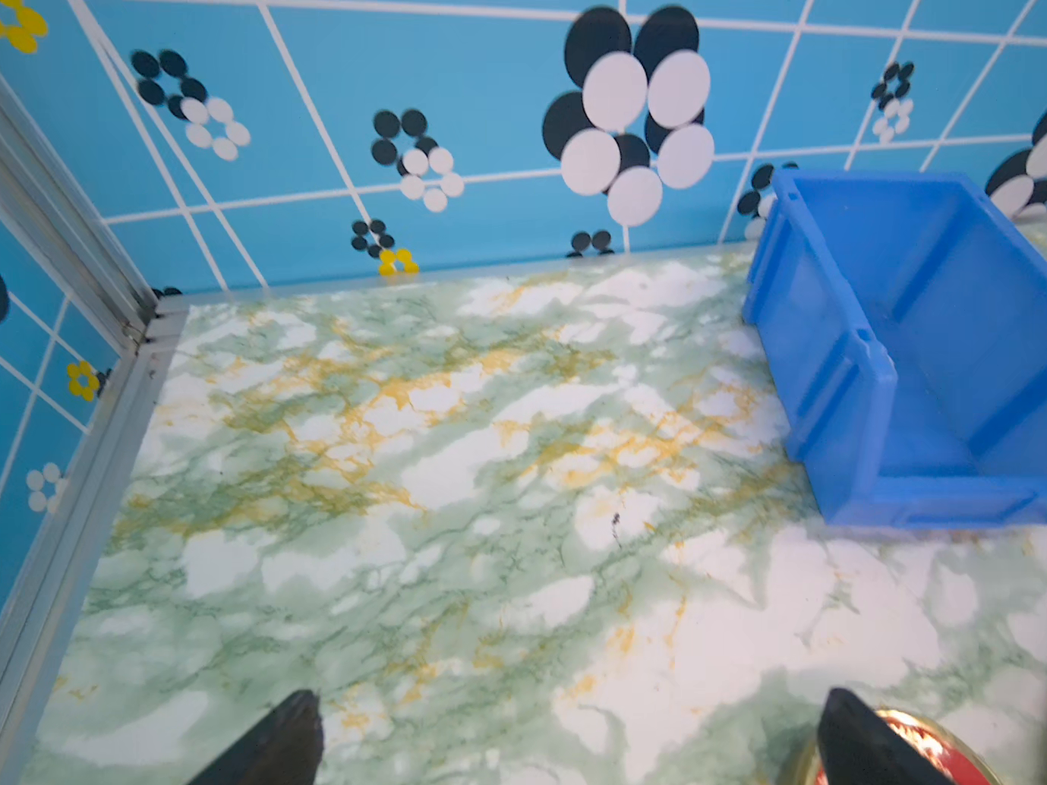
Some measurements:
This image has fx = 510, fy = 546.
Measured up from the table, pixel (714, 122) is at 9.5 centimetres.
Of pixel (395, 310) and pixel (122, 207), pixel (395, 310) is lower.
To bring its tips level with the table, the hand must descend 20.1 centimetres.
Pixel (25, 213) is 8.6 centimetres above the table.
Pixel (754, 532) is 0.0 centimetres above the table.
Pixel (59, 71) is 15.7 centimetres above the table.
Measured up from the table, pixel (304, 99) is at 13.3 centimetres.
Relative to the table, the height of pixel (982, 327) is 6.0 centimetres.
